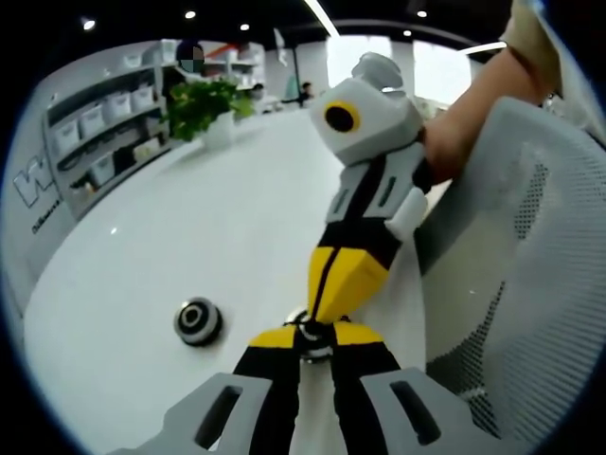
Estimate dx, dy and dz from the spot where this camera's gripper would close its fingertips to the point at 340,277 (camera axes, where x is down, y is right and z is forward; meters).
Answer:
(-0.033, 0.014, -0.006)

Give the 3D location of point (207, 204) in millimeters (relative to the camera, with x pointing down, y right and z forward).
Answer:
(-48, -176, 313)

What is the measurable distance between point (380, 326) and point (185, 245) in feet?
0.808

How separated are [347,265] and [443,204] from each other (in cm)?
14.9

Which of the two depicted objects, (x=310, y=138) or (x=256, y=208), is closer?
(x=256, y=208)

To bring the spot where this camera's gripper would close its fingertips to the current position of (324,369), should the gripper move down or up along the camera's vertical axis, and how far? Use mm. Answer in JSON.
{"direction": "down", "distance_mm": 35}

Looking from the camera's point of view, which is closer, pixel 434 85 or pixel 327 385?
pixel 327 385

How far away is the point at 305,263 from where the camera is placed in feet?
0.634

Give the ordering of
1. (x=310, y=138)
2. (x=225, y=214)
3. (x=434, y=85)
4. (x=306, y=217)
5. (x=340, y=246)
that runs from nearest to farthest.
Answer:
(x=340, y=246)
(x=306, y=217)
(x=225, y=214)
(x=310, y=138)
(x=434, y=85)

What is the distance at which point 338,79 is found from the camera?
387.2 cm

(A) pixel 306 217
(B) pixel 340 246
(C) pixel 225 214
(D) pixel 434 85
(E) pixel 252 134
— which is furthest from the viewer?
(D) pixel 434 85

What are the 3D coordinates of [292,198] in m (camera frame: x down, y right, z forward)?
(-0.049, -0.026, 0.290)

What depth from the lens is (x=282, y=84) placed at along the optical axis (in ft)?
13.106

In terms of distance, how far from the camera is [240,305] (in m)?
0.161

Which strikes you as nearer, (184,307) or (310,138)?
(184,307)

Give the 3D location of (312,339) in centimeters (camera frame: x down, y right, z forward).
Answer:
(6.9, 0.2, 11.6)

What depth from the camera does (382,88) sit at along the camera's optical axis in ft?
0.363

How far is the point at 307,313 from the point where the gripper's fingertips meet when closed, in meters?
0.022

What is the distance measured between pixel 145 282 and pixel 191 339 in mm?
135

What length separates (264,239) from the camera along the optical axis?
0.743ft

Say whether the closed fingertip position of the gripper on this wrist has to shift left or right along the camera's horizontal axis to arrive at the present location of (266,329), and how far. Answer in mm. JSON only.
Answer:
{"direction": "left", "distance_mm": 37}

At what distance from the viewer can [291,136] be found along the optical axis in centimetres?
62.6

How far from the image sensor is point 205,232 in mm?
249

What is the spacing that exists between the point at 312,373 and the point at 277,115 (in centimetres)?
151.2

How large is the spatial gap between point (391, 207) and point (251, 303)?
13.5cm

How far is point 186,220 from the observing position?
11.13 inches

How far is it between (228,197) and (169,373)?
0.278m
